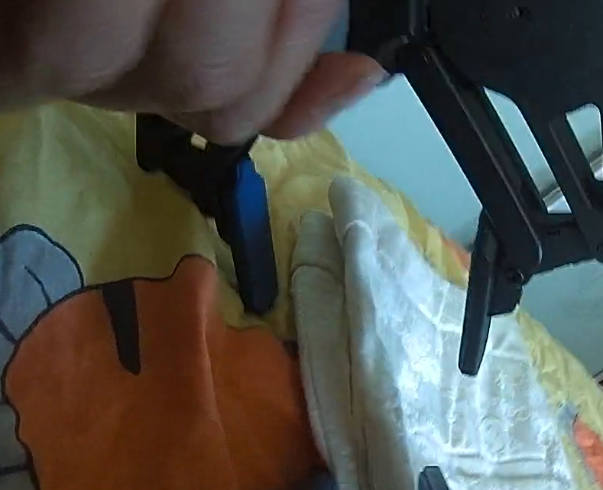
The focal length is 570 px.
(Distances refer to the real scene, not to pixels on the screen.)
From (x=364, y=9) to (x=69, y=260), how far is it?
0.324ft

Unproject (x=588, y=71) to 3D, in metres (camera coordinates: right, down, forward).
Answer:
(0.061, -0.041, 0.112)

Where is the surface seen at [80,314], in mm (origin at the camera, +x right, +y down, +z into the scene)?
(-58, 16, 142)

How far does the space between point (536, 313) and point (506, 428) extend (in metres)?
1.017

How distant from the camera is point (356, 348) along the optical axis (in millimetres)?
185

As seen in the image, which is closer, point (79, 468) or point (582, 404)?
point (79, 468)

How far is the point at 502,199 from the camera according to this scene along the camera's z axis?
13.8cm

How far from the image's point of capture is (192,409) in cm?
13.6

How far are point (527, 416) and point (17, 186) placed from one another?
0.885ft

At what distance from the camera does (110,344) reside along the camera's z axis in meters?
0.142

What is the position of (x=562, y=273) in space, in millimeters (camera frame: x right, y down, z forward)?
(546, 47, 1118)

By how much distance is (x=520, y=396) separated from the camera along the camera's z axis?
0.962 ft

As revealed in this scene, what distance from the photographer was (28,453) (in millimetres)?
106

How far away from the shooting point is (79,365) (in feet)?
0.428

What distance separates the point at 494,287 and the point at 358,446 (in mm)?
62

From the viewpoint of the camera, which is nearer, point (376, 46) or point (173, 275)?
point (376, 46)

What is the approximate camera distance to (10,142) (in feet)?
0.508

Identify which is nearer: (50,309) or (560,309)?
(50,309)

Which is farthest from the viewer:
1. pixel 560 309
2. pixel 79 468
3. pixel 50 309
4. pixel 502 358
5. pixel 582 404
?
pixel 560 309

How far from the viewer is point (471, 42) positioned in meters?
0.119

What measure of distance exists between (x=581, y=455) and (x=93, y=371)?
0.445 m

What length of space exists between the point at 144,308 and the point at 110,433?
0.141ft

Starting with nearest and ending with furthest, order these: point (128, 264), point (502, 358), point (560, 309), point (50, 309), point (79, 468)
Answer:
point (79, 468), point (50, 309), point (128, 264), point (502, 358), point (560, 309)
